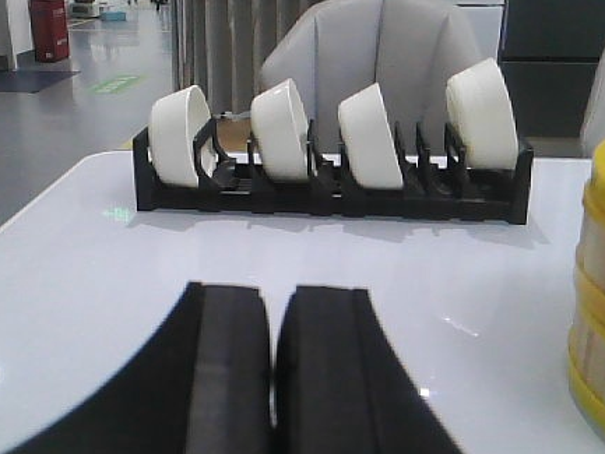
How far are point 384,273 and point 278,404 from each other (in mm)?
511

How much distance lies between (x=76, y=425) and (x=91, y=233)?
0.617 metres

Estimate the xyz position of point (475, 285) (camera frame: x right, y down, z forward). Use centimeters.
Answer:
(14.3, 4.8, 58.0)

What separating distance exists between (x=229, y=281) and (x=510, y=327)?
0.223m

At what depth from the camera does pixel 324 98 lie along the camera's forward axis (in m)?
1.567

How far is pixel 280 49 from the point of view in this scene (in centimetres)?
152.8

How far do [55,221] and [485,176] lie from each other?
0.446 metres

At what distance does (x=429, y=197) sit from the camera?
701 millimetres

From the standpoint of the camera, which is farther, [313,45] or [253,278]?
[313,45]

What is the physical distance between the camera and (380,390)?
9.0 centimetres

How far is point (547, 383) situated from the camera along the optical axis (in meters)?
0.456

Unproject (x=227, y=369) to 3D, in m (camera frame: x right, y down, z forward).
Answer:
(-0.010, 0.019, 0.091)

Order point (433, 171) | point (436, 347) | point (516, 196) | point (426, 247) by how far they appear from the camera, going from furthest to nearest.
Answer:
point (433, 171) > point (516, 196) > point (426, 247) > point (436, 347)

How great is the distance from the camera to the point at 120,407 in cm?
8.1

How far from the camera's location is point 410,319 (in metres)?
0.528

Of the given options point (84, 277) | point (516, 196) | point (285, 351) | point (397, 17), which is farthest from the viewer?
point (397, 17)

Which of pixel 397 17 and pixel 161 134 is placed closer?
pixel 161 134

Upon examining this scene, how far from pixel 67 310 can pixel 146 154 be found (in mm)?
226

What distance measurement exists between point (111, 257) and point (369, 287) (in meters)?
0.234

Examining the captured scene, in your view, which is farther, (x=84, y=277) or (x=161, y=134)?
(x=161, y=134)

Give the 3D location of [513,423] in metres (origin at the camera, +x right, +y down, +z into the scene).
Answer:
(0.123, 0.115, 0.419)

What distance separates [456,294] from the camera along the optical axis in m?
0.567

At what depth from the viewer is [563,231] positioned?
27.06 inches
